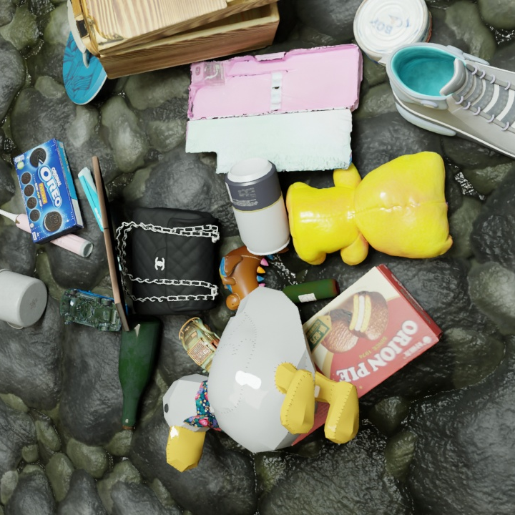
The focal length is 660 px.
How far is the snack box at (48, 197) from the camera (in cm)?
102.9
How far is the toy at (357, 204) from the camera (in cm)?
79.8
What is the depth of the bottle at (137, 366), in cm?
98.0
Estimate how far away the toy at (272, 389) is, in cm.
79.8
